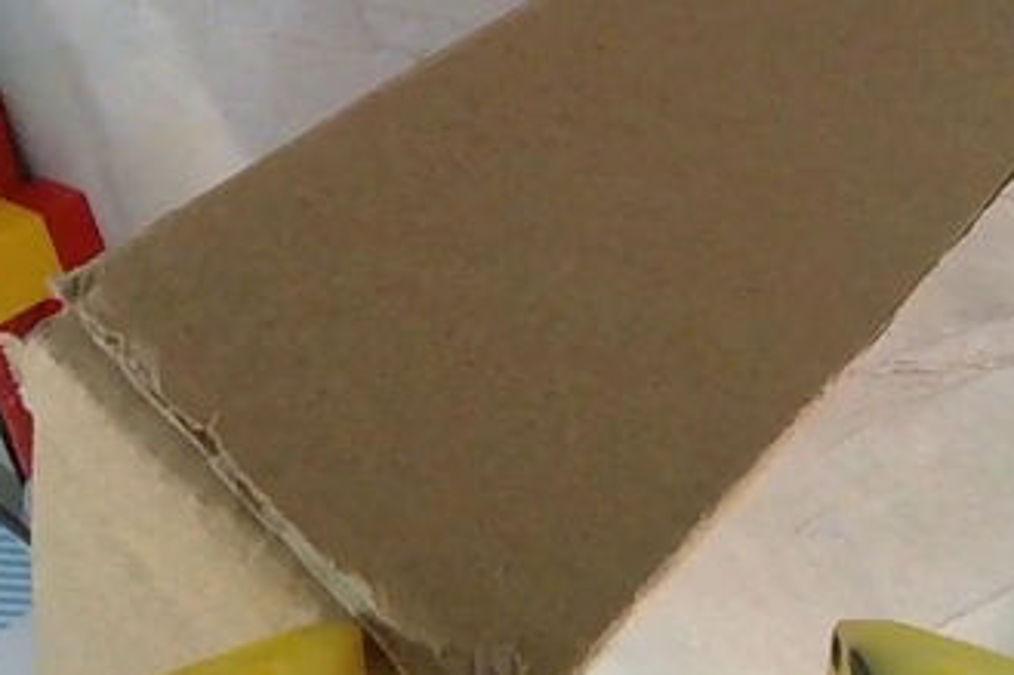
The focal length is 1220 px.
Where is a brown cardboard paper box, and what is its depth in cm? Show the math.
Location: (445, 374)
Edge pixels: (336, 118), (747, 468)
Size in the image = √((747 - 336)² + (468 - 118)²) = 540 px
Physical size ≈ 4.9 cm
Distance from the camera = focal length × physical size / size in the image = 1220 × 4.9 / 540 = 11.1 cm
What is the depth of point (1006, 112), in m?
0.15
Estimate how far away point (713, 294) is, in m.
0.12
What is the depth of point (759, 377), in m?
0.11
